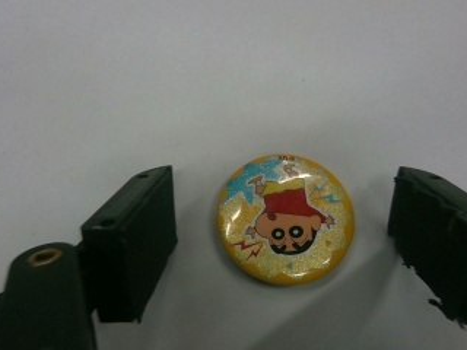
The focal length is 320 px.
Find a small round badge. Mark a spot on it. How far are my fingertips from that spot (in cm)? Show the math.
Where the fingertips would meet: pixel (281, 196), depth ≈ 11.4 cm
Small round badge: pixel (285, 207), depth ≈ 10.6 cm
Forward = object depth - fingertip depth = 10.6 - 11.4 = -0.8 cm
Right of the fingertips ≈ 0.1 cm
Down from the fingertips ≈ 0.3 cm
Total distance = √(forward² + right² + down²) = √((-0.8)² + 0.1² + 0.3²) = 0.9 cm
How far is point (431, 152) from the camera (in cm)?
12.1
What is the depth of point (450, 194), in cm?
7.5
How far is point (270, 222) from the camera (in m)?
0.105
